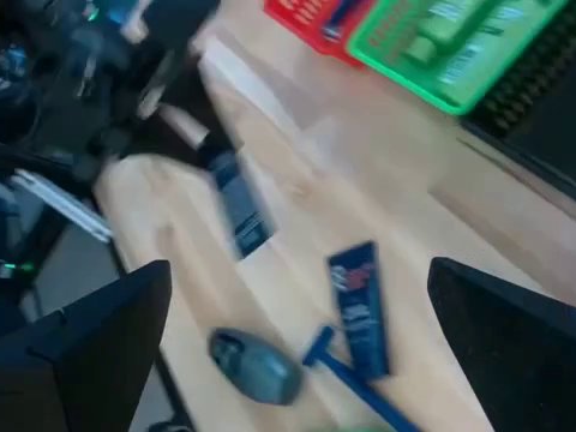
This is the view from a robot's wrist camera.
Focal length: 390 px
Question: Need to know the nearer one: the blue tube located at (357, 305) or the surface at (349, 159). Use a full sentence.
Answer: Of the blue tube located at (357, 305) and the surface at (349, 159), the camera is closer to the blue tube located at (357, 305).

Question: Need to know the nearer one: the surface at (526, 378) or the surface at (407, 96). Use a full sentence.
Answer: Of the surface at (526, 378) and the surface at (407, 96), the camera is closer to the surface at (526, 378).

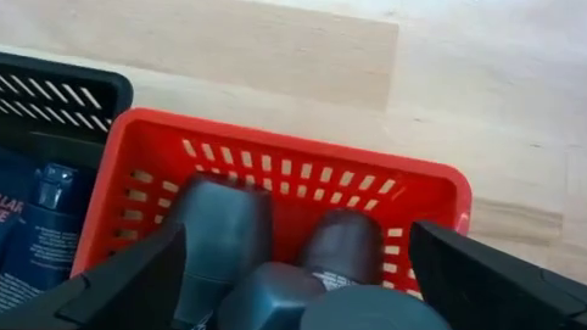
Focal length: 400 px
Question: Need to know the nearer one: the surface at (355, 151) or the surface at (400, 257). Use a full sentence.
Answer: Of the surface at (355, 151) and the surface at (400, 257), the camera is closer to the surface at (355, 151).

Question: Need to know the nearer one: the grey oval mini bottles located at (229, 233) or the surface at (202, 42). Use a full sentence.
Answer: Of the grey oval mini bottles located at (229, 233) and the surface at (202, 42), the camera is closer to the grey oval mini bottles located at (229, 233).

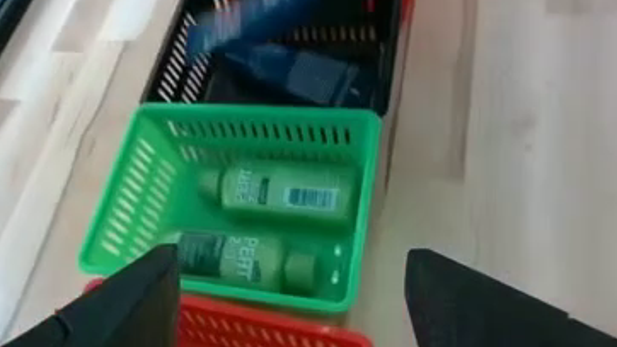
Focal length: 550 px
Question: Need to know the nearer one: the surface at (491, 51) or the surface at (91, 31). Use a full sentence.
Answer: Of the surface at (491, 51) and the surface at (91, 31), the camera is closer to the surface at (491, 51).

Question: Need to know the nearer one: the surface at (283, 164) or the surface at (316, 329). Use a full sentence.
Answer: Of the surface at (283, 164) and the surface at (316, 329), the camera is closer to the surface at (316, 329).

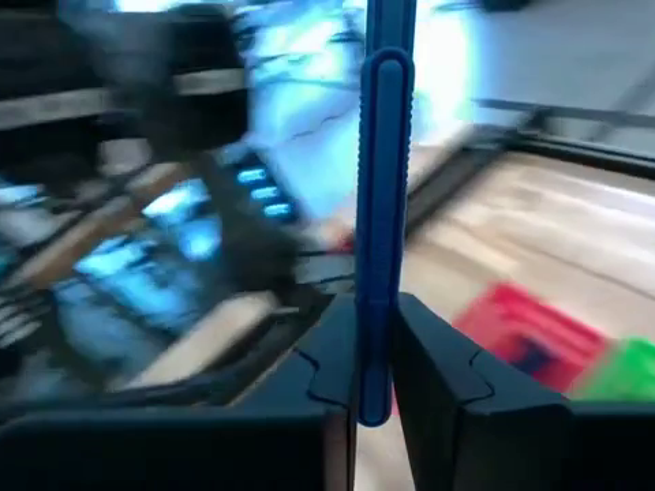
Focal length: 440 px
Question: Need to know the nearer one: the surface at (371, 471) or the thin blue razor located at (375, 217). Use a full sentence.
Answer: Of the surface at (371, 471) and the thin blue razor located at (375, 217), the camera is closer to the thin blue razor located at (375, 217).

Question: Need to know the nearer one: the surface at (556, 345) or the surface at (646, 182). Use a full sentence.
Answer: Of the surface at (556, 345) and the surface at (646, 182), the camera is closer to the surface at (556, 345).

